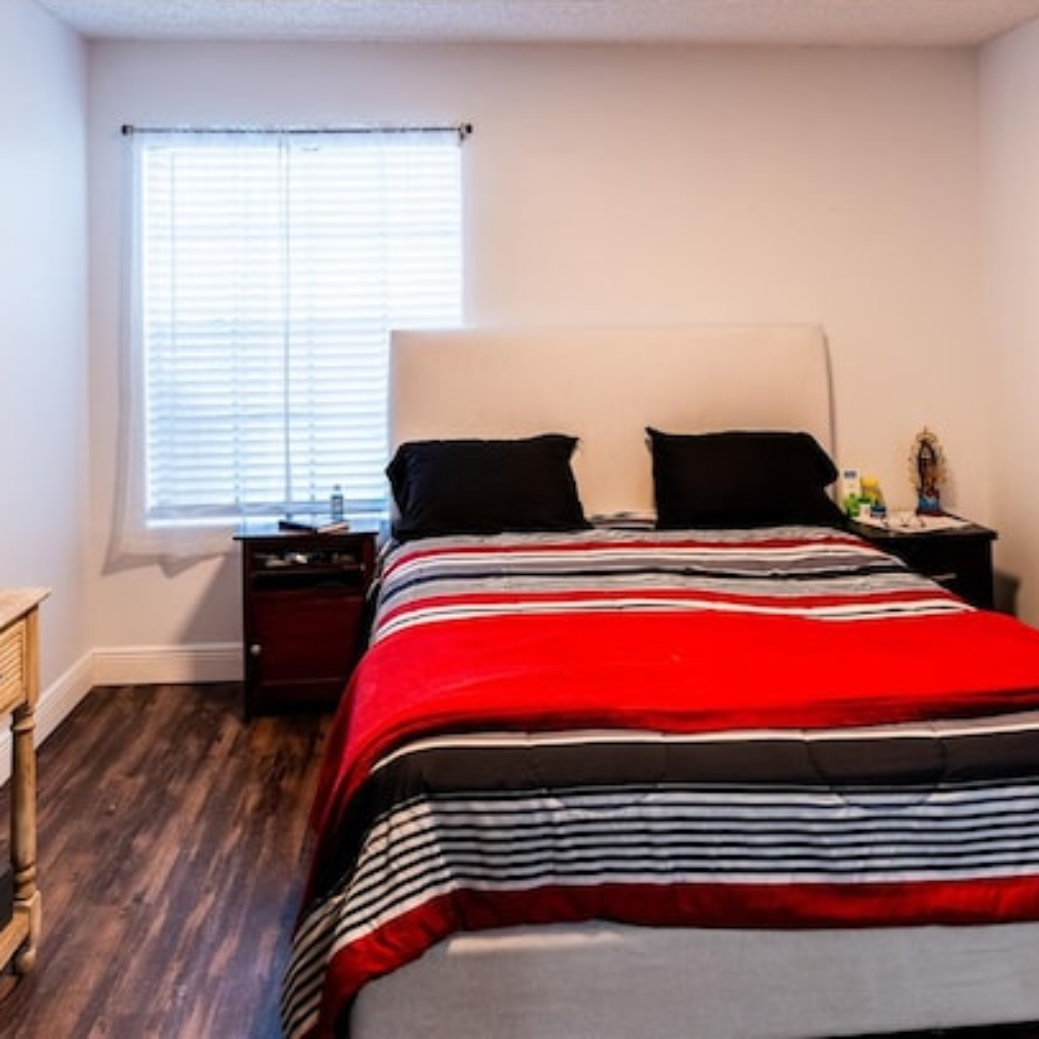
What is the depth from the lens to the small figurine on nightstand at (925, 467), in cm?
398.0
